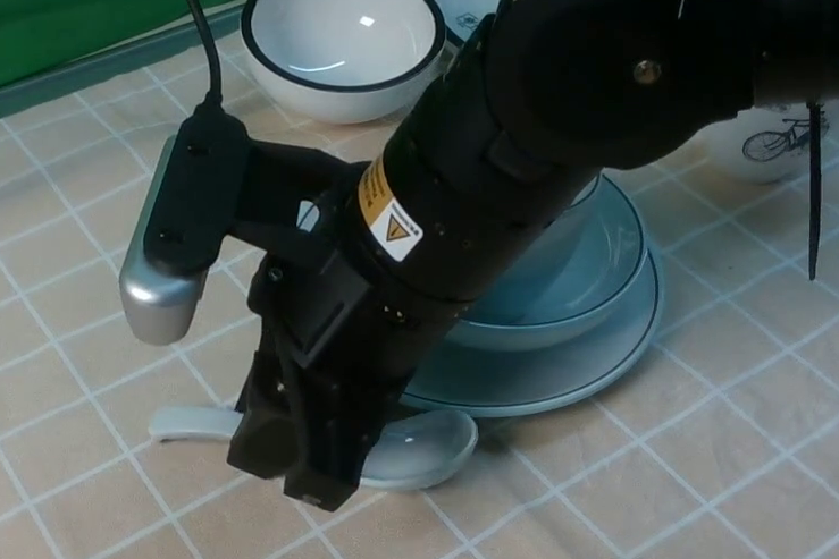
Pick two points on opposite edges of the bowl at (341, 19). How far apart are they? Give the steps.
Real span ≈ 10.8 cm
Edges: (244, 43), (443, 43)
Apparent span = 443 − 244 = 199 px
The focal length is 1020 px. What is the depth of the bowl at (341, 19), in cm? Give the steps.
Depth = focal length × real span / apparent span = 1020 × 10.8 / 199 = 55.4 cm
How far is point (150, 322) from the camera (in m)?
0.326
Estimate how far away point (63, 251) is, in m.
0.535
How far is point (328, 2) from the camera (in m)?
0.597
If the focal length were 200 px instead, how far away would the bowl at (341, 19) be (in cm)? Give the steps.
Depth = focal length × real span / apparent span = 200 × 10.8 / 199 = 10.9 cm
